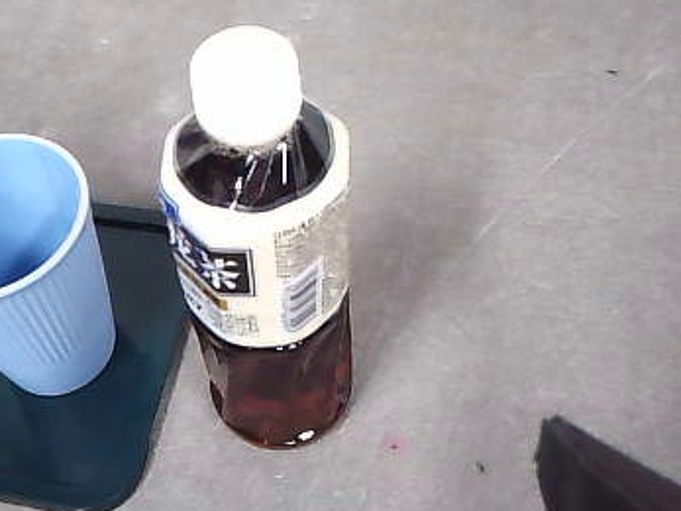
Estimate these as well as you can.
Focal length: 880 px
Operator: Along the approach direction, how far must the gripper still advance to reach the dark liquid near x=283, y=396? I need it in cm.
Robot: 20.2 cm
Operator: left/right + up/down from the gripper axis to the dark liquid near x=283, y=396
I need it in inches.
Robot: right: 0.9 in; down: 4.5 in
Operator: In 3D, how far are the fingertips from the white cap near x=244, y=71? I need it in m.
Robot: 0.146 m
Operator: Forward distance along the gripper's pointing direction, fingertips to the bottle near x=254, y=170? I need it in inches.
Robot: 5.6 in
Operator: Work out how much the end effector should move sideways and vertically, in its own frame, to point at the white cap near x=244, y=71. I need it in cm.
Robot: right: 0.4 cm; up: 2.6 cm
